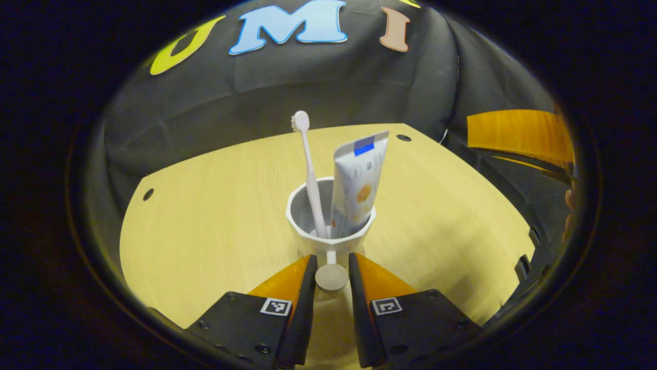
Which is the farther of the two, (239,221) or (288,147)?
(288,147)

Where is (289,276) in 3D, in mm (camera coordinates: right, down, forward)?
(-26, 66, 93)

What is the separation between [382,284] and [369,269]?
23mm

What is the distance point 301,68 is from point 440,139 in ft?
2.615

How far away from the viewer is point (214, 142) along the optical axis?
429mm

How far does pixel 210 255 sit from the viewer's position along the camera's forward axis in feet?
0.599

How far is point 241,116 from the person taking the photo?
41.2cm

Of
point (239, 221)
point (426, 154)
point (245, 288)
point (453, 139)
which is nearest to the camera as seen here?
point (245, 288)

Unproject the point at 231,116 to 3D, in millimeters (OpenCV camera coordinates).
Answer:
(-305, -258, 397)

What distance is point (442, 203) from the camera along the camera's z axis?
26.8 centimetres

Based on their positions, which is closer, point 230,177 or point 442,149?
point 230,177

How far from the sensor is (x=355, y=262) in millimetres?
114

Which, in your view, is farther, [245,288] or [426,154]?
[426,154]

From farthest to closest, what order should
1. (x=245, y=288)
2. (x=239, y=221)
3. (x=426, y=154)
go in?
(x=426, y=154) > (x=239, y=221) > (x=245, y=288)

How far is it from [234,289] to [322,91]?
22.97 inches

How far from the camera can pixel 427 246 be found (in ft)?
0.673

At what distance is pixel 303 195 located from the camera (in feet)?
0.530

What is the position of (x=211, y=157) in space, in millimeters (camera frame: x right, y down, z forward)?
(-346, -107, 384)

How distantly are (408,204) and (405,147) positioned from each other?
242mm

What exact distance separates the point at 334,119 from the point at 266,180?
0.358m

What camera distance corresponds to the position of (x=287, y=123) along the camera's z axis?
479 mm

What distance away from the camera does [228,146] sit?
45.4 cm

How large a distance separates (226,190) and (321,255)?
0.256 metres
